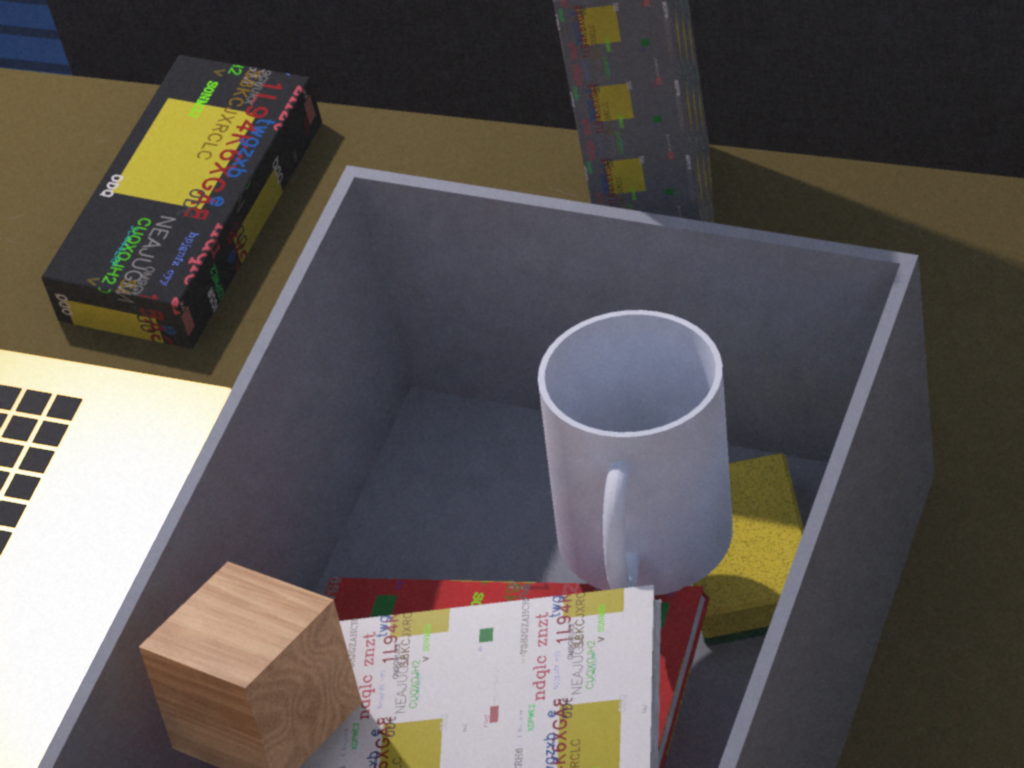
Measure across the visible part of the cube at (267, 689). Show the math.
Actual span ≈ 8.8 cm
Opposite edges: (185, 603), (320, 745)
Span in the image = √((320 − 185)² + (745 − 603)²) = 196 px
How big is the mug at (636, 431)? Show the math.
Actual span ≈ 13.6 cm
Opposite edges: (622, 311), (656, 594)
Span in the image = √((656 − 622)² + (594 − 311)²) = 285 px
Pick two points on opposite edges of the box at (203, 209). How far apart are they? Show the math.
Actual span ≈ 9.6 cm
Opposite edges: (114, 159), (254, 239)
Span in the image = √((254 − 114)² + (239 − 159)²) = 161 px
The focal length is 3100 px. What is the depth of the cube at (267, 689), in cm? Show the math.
Distance = focal length × actual span / span in the image = 3100 × 8.8 / 196 = 139.2 cm
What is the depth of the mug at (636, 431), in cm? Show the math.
Distance = focal length × actual span / span in the image = 3100 × 13.6 / 285 = 147.9 cm
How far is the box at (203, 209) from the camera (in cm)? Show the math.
Distance = focal length × actual span / span in the image = 3100 × 9.6 / 161 = 184.8 cm
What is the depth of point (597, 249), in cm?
155.3
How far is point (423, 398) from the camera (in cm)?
169.5
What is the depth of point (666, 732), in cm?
144.9
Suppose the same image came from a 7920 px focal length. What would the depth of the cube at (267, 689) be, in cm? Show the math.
Distance = focal length × actual span / span in the image = 7920 × 8.8 / 196 = 355.6 cm
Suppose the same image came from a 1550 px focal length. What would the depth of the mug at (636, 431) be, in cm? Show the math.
Distance = focal length × actual span / span in the image = 1550 × 13.6 / 285 = 74.0 cm
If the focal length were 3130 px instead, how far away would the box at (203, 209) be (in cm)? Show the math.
Distance = focal length × actual span / span in the image = 3130 × 9.6 / 161 = 186.6 cm
